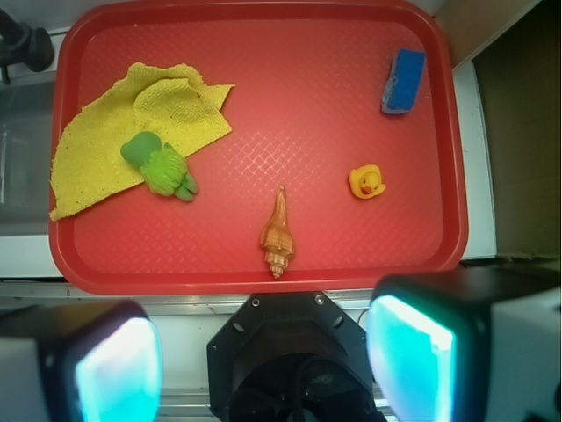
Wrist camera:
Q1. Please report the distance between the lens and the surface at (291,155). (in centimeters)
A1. Around 29.2 centimeters

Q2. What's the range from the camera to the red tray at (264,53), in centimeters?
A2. Around 29.8 centimeters

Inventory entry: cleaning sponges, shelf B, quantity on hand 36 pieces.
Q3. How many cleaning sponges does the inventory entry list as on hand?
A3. 36 pieces

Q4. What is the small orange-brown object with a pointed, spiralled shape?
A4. It looks like a spiral seashell.

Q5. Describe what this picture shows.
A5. A red tray seen from above holds a torn yellow cloth, a green fuzzy toy, a spiral shell, a small yellow rubber duck and a blue sponge-like block, with parts of a gripper at the bottom edge.

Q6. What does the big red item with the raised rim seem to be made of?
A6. It seems to be made of hard, textured plastic.

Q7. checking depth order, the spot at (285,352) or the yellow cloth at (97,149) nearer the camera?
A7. The spot at (285,352)

